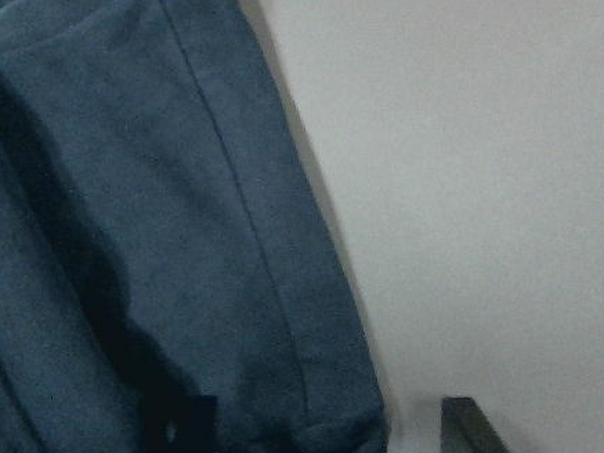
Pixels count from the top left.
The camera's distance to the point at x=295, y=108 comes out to 176 millimeters.
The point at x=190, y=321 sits 175 millimeters from the camera.
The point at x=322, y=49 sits 177 millimeters from the camera.
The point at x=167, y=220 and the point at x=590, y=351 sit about 113 millimeters from each other.
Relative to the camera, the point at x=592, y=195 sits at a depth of 156 millimeters.
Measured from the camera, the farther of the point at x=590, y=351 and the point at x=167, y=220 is the point at x=167, y=220.
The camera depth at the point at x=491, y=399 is 161 millimeters.
